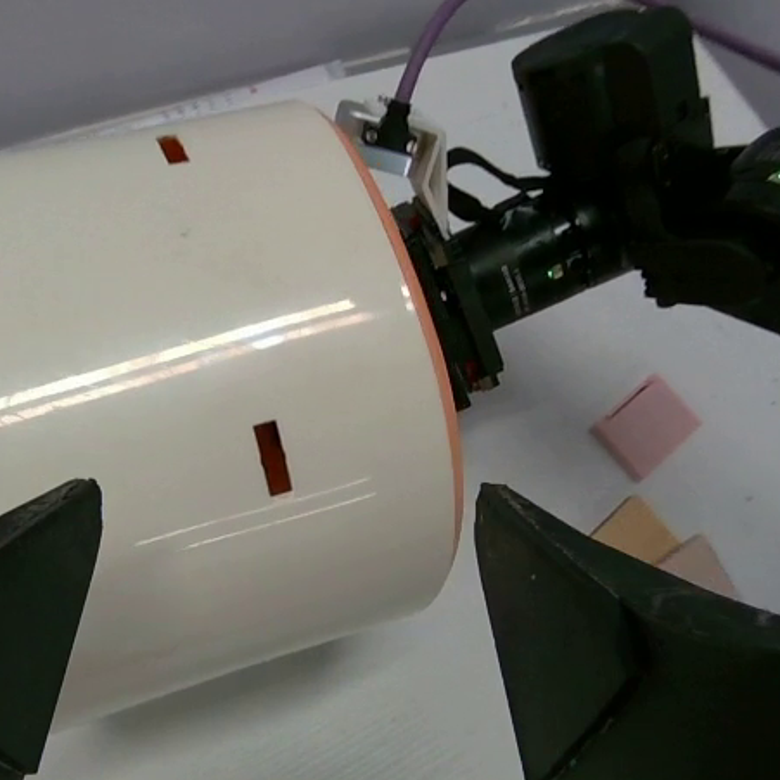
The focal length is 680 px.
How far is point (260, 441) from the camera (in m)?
0.196
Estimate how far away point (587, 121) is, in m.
0.297
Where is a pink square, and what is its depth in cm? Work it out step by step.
Pixel: (651, 422)
Edge pixels: (624, 401), (669, 453)
Apparent size = sqrt((669 - 624)^2 + (453 - 401)^2) = 69 px
Real size: about 5.0 cm
Distance from the camera = focal length * real size / apparent size = 680 * 5.0 / 69 = 49.3 cm
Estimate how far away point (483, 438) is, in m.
0.485
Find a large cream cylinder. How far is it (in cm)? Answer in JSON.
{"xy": [142, 312], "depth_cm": 19.6}
